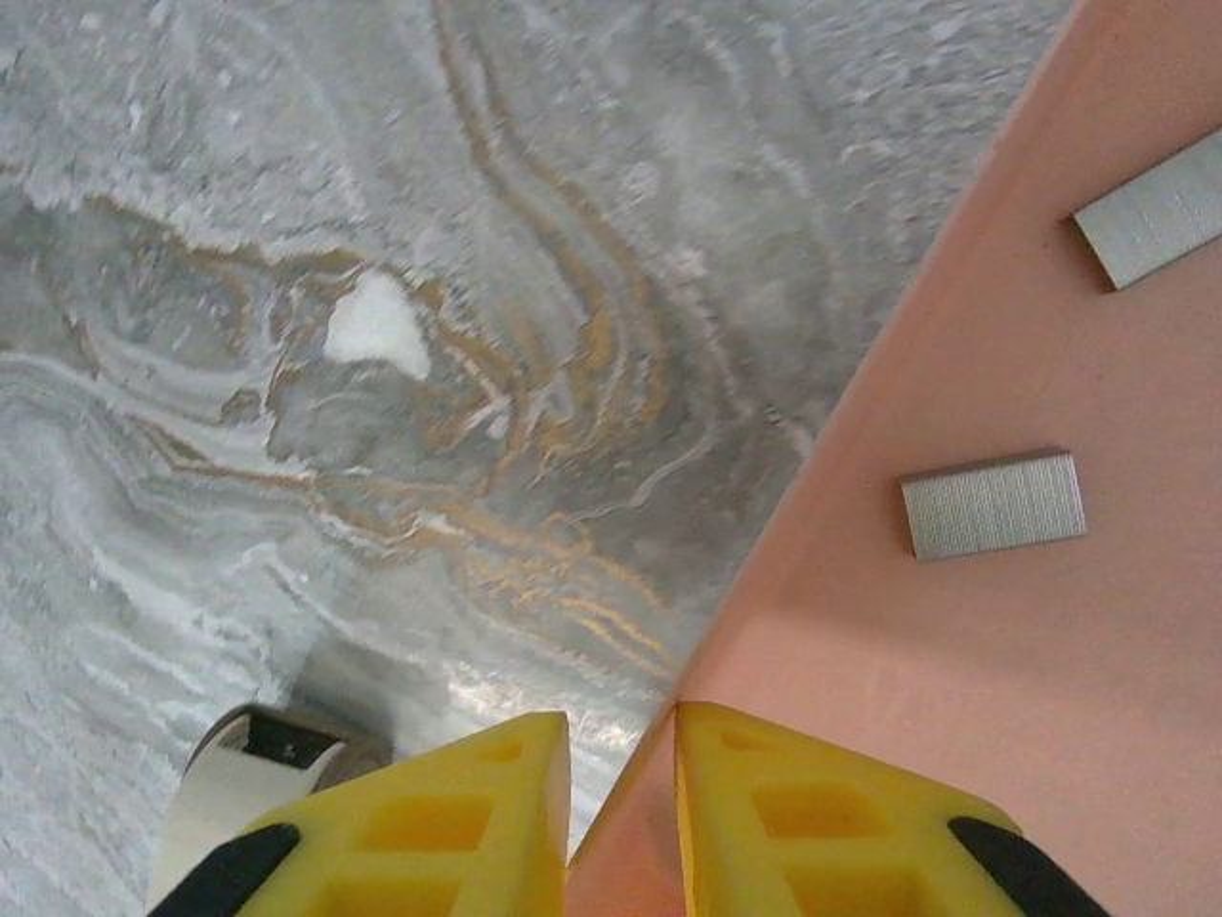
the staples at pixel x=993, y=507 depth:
11 cm.
